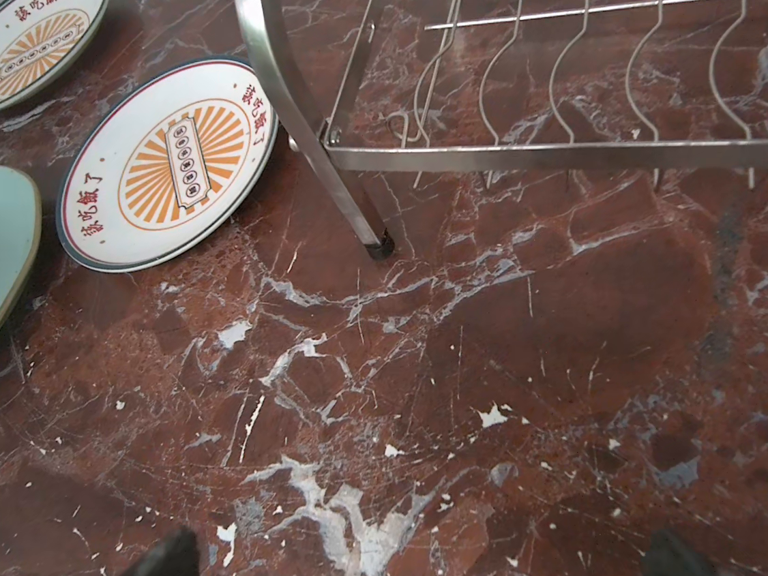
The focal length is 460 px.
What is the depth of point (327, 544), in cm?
21.0
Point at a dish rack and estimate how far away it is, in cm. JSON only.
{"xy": [762, 20], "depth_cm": 26.4}
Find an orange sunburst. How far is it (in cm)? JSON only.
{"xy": [149, 200], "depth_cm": 33.3}
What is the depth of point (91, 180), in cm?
35.3
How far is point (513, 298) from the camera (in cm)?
23.5
